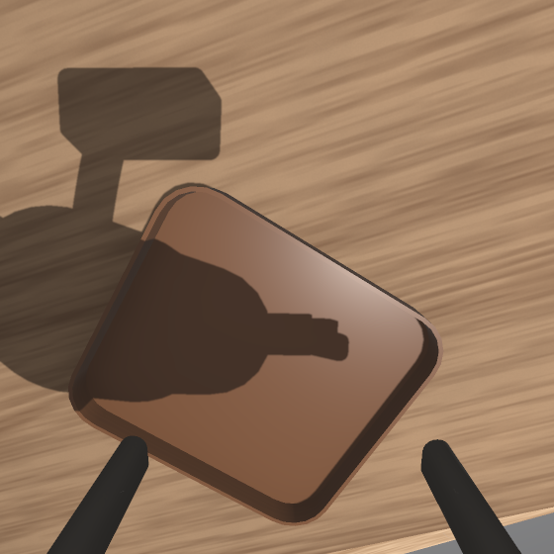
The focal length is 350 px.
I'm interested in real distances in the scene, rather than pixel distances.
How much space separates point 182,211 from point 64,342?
0.10 m

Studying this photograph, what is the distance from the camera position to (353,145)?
0.526ft

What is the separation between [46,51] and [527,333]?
26.2 centimetres

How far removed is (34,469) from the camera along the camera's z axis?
208 millimetres

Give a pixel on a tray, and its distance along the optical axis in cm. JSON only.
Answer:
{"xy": [250, 358], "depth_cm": 18.3}

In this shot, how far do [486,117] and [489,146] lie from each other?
1.3 centimetres

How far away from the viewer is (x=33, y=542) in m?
0.22

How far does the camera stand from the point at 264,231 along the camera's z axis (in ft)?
0.55

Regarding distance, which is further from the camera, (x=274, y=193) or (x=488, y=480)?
(x=488, y=480)

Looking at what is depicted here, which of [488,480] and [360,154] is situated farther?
[488,480]

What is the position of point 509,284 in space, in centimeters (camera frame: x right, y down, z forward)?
(11.3, 0.4, 17.2)

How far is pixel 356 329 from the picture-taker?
17.7cm

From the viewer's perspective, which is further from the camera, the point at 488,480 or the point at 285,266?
the point at 488,480

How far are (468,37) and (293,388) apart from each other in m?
0.18

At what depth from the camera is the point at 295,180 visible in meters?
0.17

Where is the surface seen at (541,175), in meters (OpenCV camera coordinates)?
(0.120, -0.046, 0.160)

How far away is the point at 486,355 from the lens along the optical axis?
0.18 meters

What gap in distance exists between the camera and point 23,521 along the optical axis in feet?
0.71
